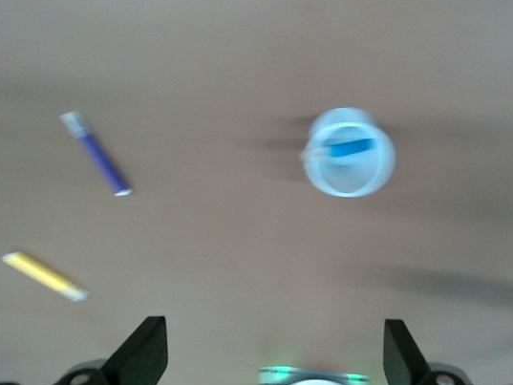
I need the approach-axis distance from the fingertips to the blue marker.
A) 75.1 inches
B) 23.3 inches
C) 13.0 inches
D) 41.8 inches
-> C
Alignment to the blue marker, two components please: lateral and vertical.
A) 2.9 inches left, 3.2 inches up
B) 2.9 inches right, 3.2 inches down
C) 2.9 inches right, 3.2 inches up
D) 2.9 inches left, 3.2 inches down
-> C
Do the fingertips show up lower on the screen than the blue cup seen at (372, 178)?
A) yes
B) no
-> A
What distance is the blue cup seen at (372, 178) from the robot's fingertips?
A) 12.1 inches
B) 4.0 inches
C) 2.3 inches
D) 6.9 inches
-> A
